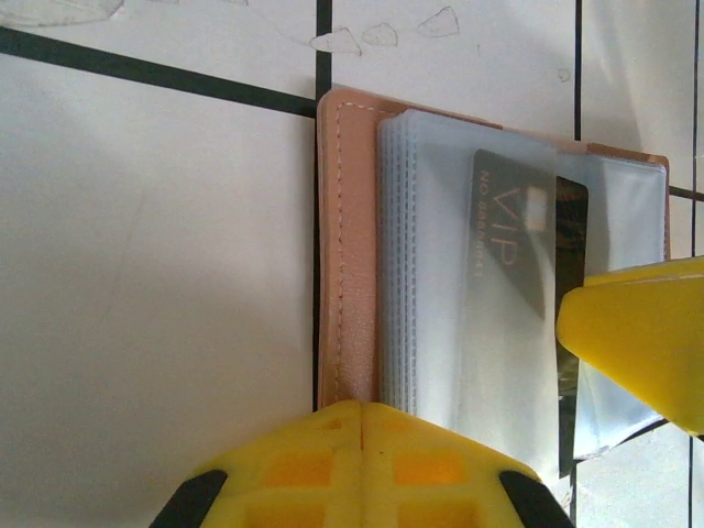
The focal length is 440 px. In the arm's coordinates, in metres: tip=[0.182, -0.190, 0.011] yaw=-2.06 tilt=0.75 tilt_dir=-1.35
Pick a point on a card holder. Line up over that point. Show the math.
Card holder: at (348, 253)
Going straight down, the gripper lands at: (344, 419)
Error right in the picture ~ -0.003 m
Error up in the picture ~ 0.037 m
Picture right, in the arm's axes = (cos(yaw), sin(yaw)) = (cos(-2.06), sin(-2.06)) = (-0.470, -0.883)
Picture up, in the arm's axes = (-sin(yaw), cos(yaw)) = (0.883, -0.470)
Move = error right * picture right + error up * picture up = -0.003 * (-0.470, -0.883) + 0.037 * (0.883, -0.470) = (0.034, -0.015) m
Target = tip + move = (0.182, -0.190) + (0.034, -0.015) = (0.216, -0.205) m
Distance to move = sqrt(0.034**2 + (-0.015)**2) = 0.037 m
Lined up before moving (within 0.02 m)? 0.037 >= 0.02, so no
